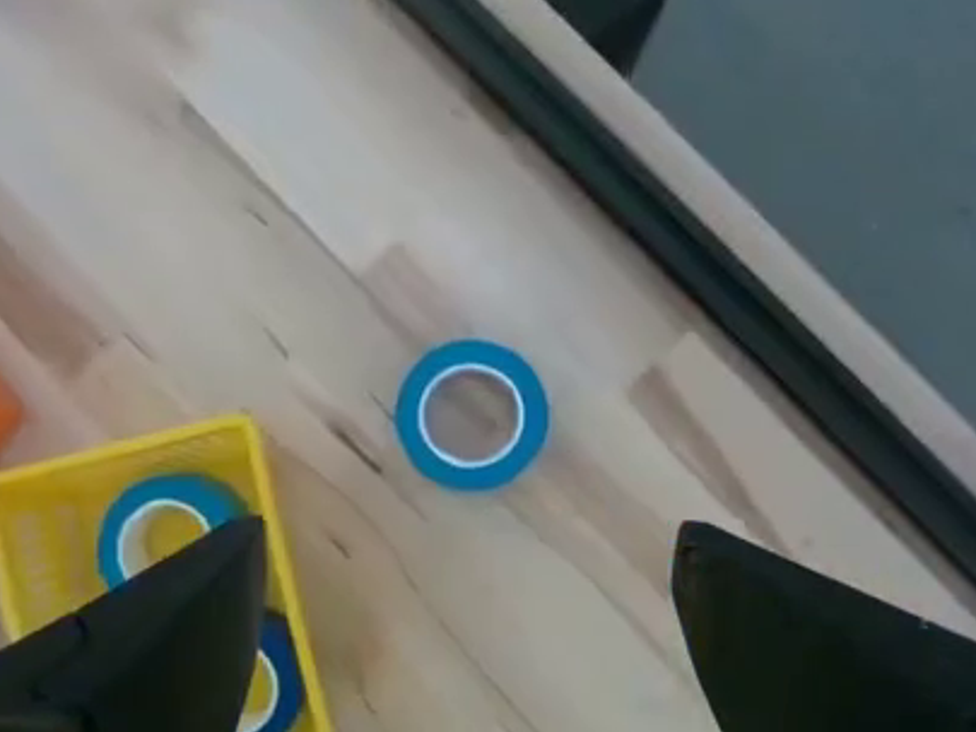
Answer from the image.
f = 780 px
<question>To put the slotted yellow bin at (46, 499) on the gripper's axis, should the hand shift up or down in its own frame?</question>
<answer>down</answer>
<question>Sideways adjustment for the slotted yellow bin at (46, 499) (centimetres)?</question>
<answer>15.8 to the left</answer>
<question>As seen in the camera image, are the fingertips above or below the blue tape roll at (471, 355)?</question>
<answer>below</answer>
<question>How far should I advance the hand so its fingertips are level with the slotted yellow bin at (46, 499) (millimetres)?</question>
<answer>196</answer>
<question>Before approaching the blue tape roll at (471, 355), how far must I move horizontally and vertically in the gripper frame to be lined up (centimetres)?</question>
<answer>1.8 to the right, then 3.1 down</answer>
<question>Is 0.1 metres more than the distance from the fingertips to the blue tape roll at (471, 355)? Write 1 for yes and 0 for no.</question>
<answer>0</answer>
